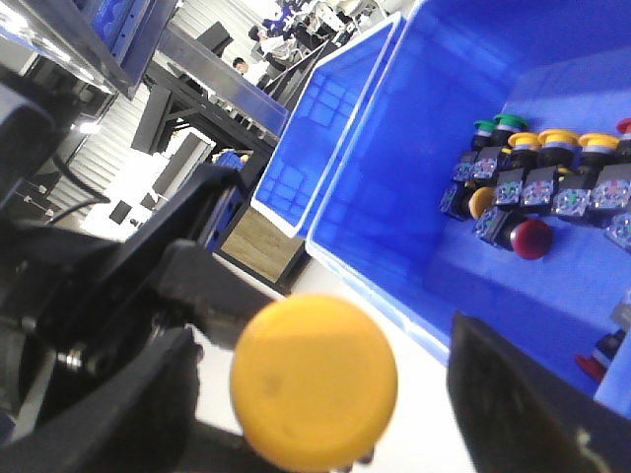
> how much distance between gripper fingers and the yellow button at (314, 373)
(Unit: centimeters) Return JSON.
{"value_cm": 1.3}
